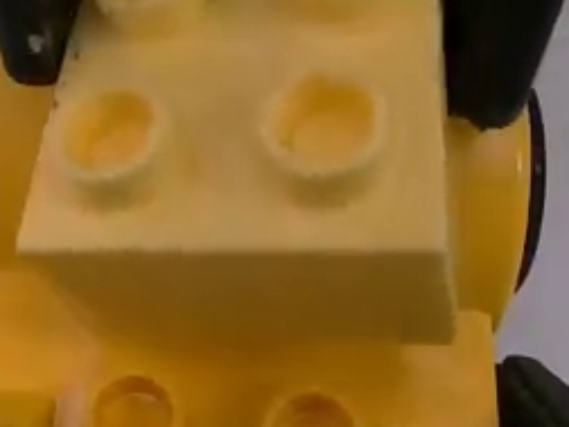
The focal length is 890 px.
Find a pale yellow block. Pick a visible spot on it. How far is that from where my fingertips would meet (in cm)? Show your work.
Where the fingertips would meet: at (204, 416), depth ≈ 9.5 cm
Pale yellow block: at (238, 184), depth ≈ 6.8 cm
Forward = object depth - fingertip depth = 6.8 - 9.5 = -2.7 cm
Right of the fingertips ≈ 0.2 cm
Down from the fingertips ≈ -2.8 cm
Total distance = √(forward² + right² + down²) = √((-2.7)² + 0.2² + (-2.8)²) = 3.9 cm
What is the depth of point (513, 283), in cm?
8.8
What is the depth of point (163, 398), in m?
0.08
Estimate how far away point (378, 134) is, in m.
0.07
